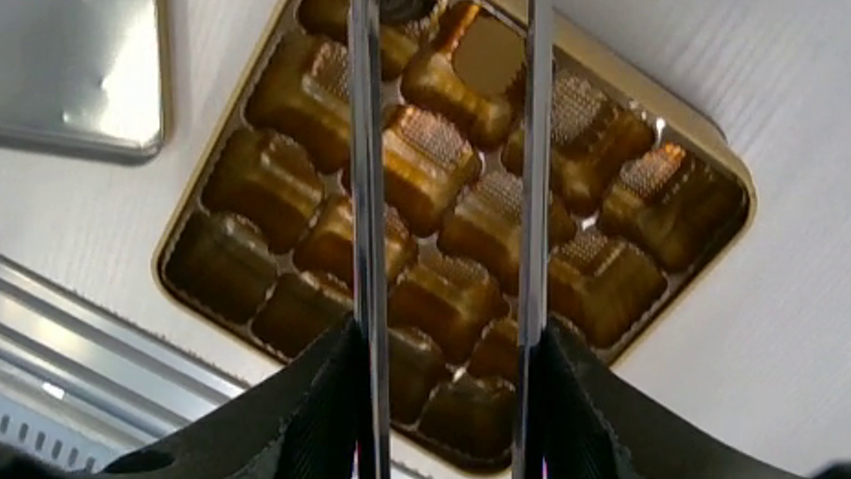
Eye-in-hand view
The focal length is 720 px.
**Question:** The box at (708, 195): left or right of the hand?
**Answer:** Right

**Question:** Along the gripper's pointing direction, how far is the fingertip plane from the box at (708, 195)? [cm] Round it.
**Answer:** 11cm

